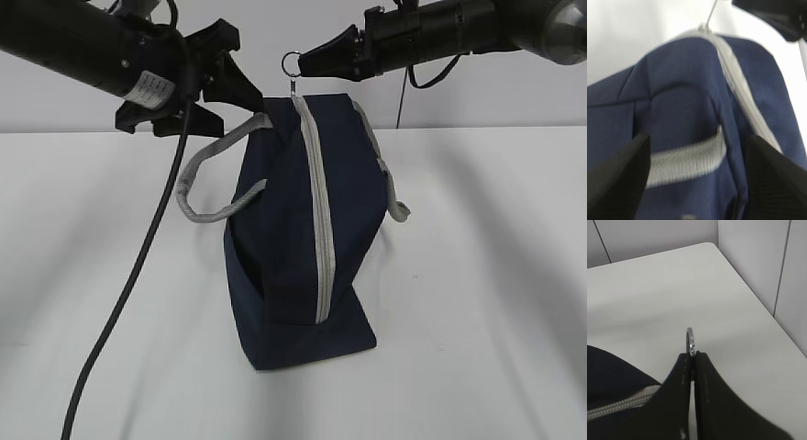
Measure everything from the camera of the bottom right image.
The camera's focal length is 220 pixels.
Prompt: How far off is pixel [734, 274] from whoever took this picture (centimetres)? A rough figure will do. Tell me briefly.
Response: The camera is separated from pixel [734, 274] by 61 centimetres.

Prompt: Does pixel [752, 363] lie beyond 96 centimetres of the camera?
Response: no

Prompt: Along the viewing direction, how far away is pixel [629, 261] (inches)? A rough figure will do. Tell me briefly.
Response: The z-distance from the camera to pixel [629, 261] is 30 inches.

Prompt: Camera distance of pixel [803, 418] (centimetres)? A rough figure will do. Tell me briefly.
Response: Along the camera's viewing axis, pixel [803, 418] is 31 centimetres out.

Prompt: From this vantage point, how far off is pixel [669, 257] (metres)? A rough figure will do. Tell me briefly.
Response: The distance from the camera to pixel [669, 257] is 0.74 metres.

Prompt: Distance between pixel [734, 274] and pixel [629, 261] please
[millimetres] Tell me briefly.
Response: Straight-line distance, pixel [734, 274] to pixel [629, 261]: 369 millimetres.

